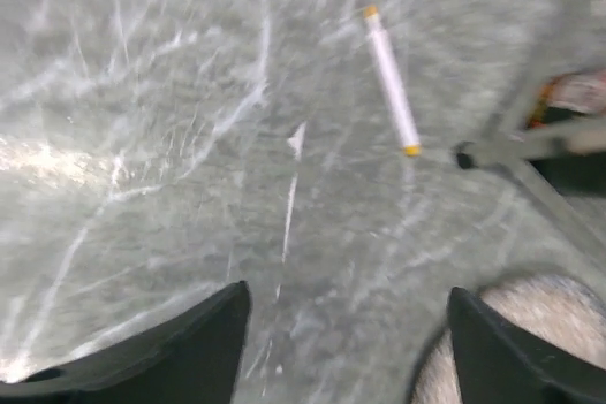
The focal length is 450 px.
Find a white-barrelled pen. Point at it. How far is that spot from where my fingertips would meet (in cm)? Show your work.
Where the fingertips would meet: at (349, 296), depth ≈ 14.9 cm
White-barrelled pen: at (385, 61), depth ≈ 33.7 cm
Ahead = object depth − fingertip depth = 33.7 − 14.9 = 18.8 cm
Right of the fingertips ≈ 2.0 cm
Down from the fingertips ≈ -15.3 cm
Distance = √(ahead² + right² + down²) = √(18.8² + 2.0² + (-15.3)²) = 24.3 cm
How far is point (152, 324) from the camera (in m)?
0.28
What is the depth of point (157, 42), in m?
0.27
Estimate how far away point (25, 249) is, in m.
0.25
